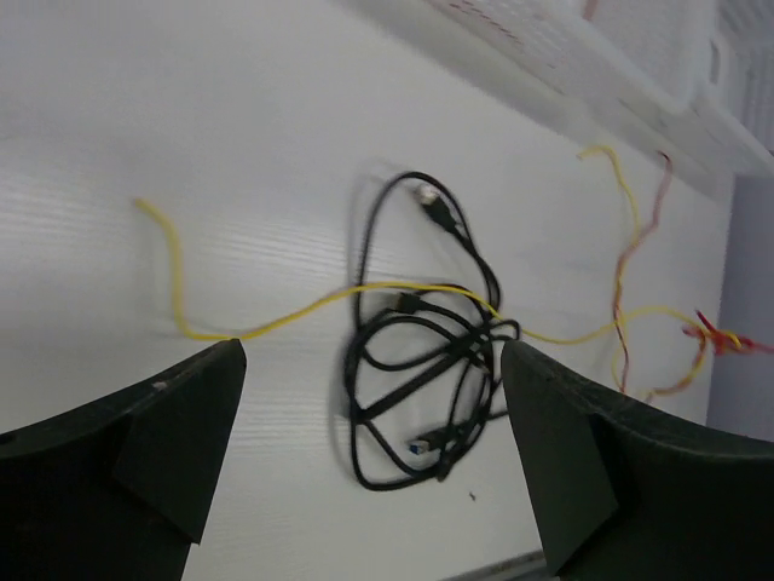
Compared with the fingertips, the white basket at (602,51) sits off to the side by 15.8 cm to the right.
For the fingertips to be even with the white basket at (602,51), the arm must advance 26.3 cm.
